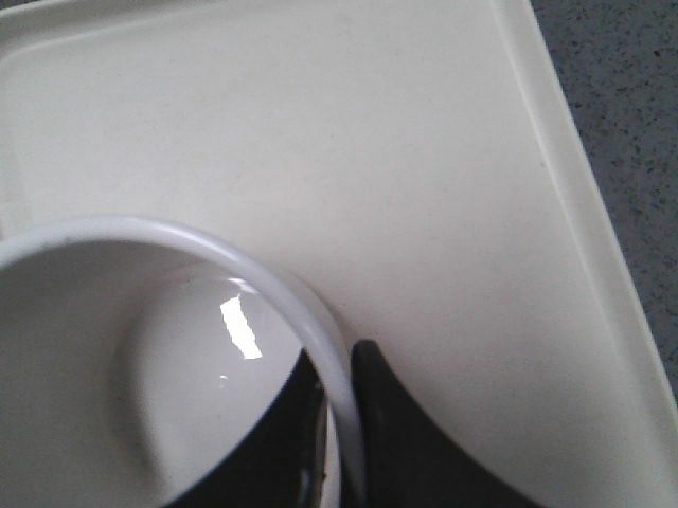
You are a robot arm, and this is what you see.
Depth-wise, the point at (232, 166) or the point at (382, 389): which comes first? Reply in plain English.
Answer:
Looking at the point at (232, 166) and the point at (382, 389), the camera sits closer to the point at (382, 389).
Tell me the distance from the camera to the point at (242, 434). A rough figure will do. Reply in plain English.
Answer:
The scene depth at the point at (242, 434) is 17 cm.
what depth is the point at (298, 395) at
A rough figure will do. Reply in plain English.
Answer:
The point at (298, 395) has a depth from the camera of 9 cm.
